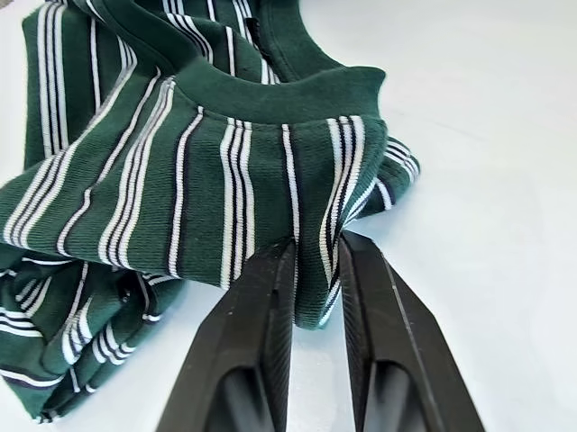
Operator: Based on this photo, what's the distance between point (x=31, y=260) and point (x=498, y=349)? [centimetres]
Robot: about 21.1 cm
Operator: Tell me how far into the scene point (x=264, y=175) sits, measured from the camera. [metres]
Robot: about 0.111 m
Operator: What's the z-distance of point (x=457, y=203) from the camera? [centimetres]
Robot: about 12.6 cm
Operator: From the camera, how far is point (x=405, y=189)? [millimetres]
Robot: about 123 mm
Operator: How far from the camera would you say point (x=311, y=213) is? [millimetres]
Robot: about 103 mm
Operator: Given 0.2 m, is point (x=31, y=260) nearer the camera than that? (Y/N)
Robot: Y
